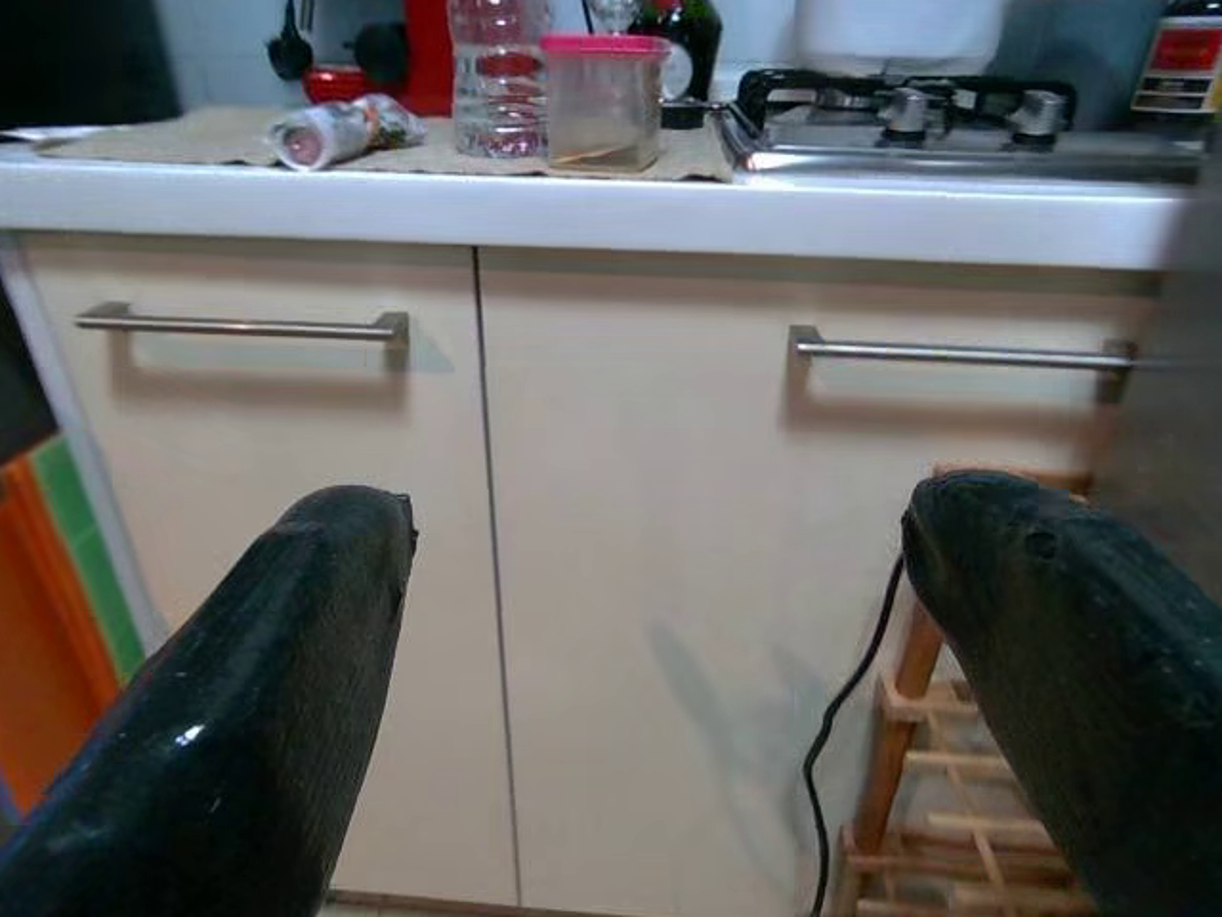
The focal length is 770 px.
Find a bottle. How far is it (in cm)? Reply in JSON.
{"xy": [493, 33], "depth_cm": 45.1}
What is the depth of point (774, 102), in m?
0.665
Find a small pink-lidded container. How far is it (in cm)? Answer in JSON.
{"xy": [604, 77], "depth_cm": 41.4}
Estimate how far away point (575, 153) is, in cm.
43.9
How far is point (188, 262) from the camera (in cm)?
47.0
